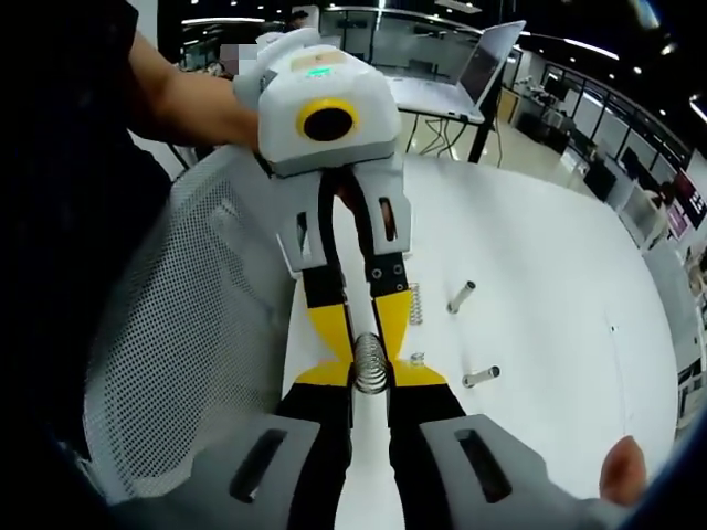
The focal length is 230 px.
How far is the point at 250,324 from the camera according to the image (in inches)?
9.99

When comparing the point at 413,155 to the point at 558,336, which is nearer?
the point at 558,336

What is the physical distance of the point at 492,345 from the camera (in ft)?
0.821

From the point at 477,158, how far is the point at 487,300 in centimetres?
53.6

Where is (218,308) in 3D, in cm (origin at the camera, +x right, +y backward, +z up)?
(-14.7, -20.5, -4.6)

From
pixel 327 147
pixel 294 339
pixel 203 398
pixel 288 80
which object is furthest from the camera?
pixel 294 339

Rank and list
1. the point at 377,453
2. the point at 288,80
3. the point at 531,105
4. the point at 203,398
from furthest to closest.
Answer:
the point at 531,105, the point at 377,453, the point at 203,398, the point at 288,80

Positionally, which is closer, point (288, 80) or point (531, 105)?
point (288, 80)

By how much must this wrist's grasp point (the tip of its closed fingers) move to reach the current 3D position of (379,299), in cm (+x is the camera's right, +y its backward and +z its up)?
(0.6, -0.6, 4.1)

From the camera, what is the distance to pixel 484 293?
29.8cm

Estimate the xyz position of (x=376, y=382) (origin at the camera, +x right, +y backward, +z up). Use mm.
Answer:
(7, -108, -60)

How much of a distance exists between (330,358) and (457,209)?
1.114 ft

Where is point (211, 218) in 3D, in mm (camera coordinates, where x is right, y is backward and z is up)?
(-155, -204, 47)

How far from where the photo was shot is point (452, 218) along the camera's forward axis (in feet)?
1.279

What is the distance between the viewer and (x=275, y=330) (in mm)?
301

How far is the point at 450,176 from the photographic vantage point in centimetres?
48.0

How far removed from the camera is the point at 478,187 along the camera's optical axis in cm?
46.6

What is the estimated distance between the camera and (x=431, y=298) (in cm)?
29.0

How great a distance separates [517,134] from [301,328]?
462.1cm

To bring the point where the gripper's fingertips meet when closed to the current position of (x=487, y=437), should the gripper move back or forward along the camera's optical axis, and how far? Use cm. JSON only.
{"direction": "back", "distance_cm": 8.2}

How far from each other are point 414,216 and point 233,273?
0.949 feet

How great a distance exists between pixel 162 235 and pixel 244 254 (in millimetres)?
119

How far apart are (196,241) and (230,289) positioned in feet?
0.226

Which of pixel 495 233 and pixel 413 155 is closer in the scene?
pixel 495 233

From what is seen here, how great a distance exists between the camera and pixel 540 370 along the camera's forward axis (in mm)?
224

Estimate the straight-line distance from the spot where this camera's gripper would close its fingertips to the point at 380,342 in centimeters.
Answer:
1.8

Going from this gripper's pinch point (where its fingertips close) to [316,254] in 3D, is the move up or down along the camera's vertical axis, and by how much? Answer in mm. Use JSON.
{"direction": "up", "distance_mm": 67}
